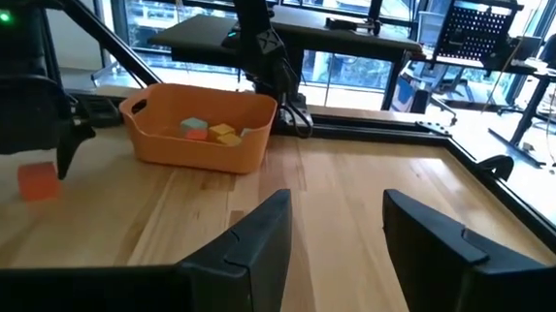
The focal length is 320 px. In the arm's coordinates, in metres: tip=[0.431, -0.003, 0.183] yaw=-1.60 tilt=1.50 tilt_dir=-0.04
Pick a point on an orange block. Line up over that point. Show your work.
Orange block: at (37, 175)
Where the gripper would land: below the picture
Offset right in the picture: about -0.292 m
Offset up in the picture: about 0.209 m
Picture right, in the arm's axes = (cos(yaw), sin(yaw)) = (cos(-1.60), sin(-1.60)) = (-0.029, -1.000)
Picture up, in the arm's axes = (-sin(yaw), cos(yaw)) = (1.000, -0.029)
Move = offset right * picture right + offset up * picture up = -0.292 * (-0.029, -1.000) + 0.209 * (1.000, -0.029) = (0.217, 0.286) m
New position = tip + move = (0.431, -0.003) + (0.217, 0.286) = (0.648, 0.283) m
Distance to move = sqrt(0.217^2 + 0.286^2) = 0.359 m
Already lined up (within 0.02 m)? 0.359 >= 0.02, so no
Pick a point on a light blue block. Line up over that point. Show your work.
Light blue block: at (192, 123)
Where the gripper would land: below the picture
Offset right in the picture: about -0.181 m
Offset up in the picture: about 0.382 m
Picture right, in the arm's axes = (cos(yaw), sin(yaw)) = (cos(-1.60), sin(-1.60)) = (-0.029, -1.000)
Picture up, in the arm's axes = (-sin(yaw), cos(yaw)) = (1.000, -0.029)
Move = offset right * picture right + offset up * picture up = -0.181 * (-0.029, -1.000) + 0.382 * (1.000, -0.029) = (0.387, 0.170) m
New position = tip + move = (0.431, -0.003) + (0.387, 0.170) = (0.818, 0.167) m
Distance to move = sqrt(0.387^2 + 0.170^2) = 0.423 m
Already lined up (within 0.02 m)? 0.423 >= 0.02, so no
